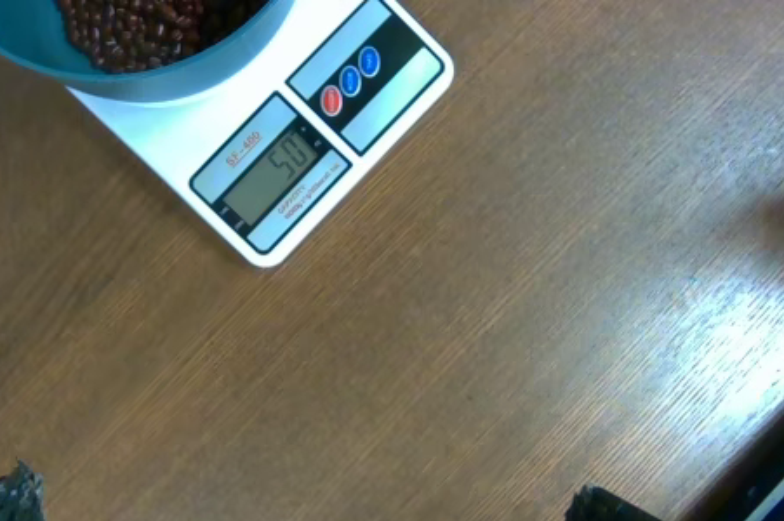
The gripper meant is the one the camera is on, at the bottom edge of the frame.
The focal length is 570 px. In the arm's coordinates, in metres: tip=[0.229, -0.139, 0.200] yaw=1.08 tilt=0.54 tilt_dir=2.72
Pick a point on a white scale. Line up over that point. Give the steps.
White scale: pixel (263, 148)
Where the gripper would land: (327, 409)
Error right in the image ≈ -0.033 m
Error up in the image ≈ 0.136 m
Image right, in the arm's axes = (cos(yaw), sin(yaw)) = (cos(1.08), sin(1.08)) = (0.471, 0.882)
Image up, in the arm's axes = (-sin(yaw), cos(yaw)) = (-0.882, 0.471)
Move = error right · image right + error up · image up = -0.033 · (0.471, 0.882) + 0.136 · (-0.882, 0.471) = (-0.135, 0.035) m
Goal = tip + move = (0.229, -0.139) + (-0.135, 0.035) = (0.094, -0.104) m
Distance to move = √((-0.135)² + 0.035²) = 0.139 m
Lined up to begin with (within 0.02 m)? 0.139 ≥ 0.02, so no
